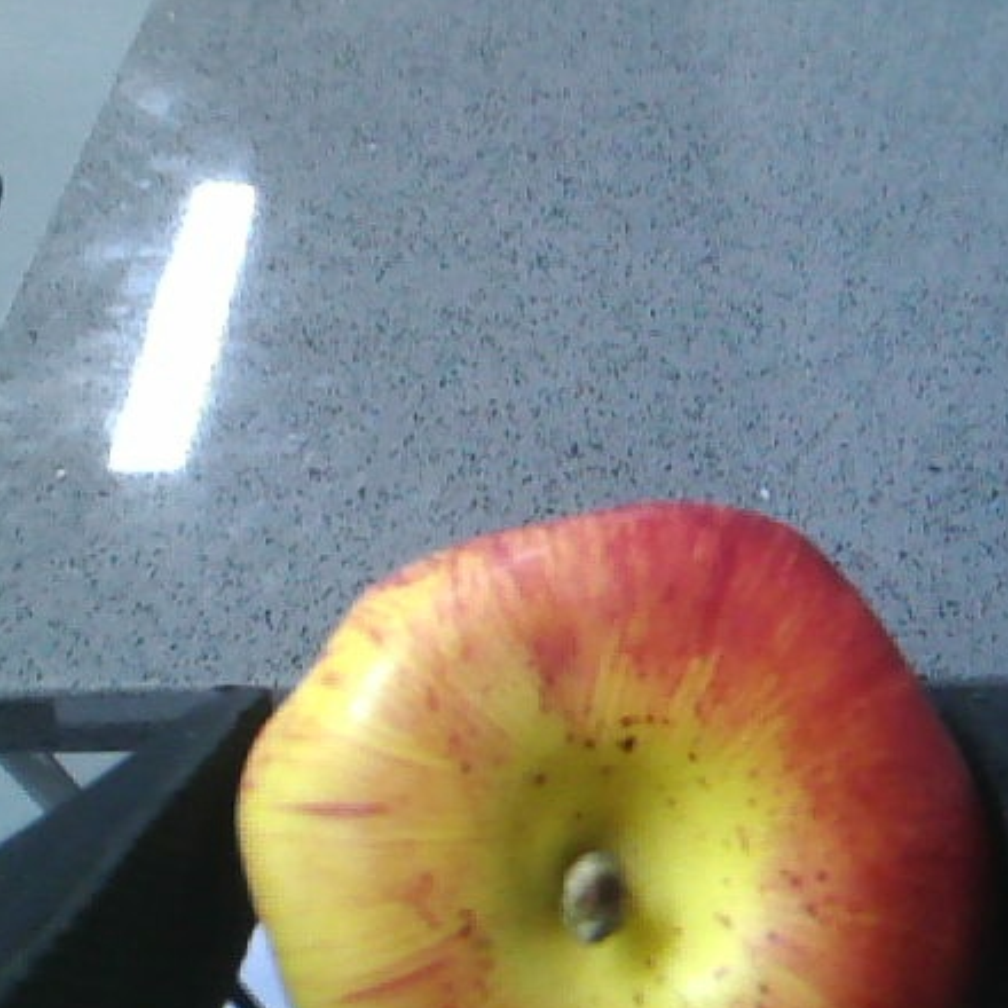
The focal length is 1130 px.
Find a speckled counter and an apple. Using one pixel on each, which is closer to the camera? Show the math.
Speckled counter: at (640, 250), depth ≈ 46.1 cm
Apple: at (617, 731), depth ≈ 9.4 cm
Comparison: 9.4 < 46.1
Closer to the camera: apple
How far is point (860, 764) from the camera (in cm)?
9.4
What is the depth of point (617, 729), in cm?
9.4
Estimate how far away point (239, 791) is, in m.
0.100
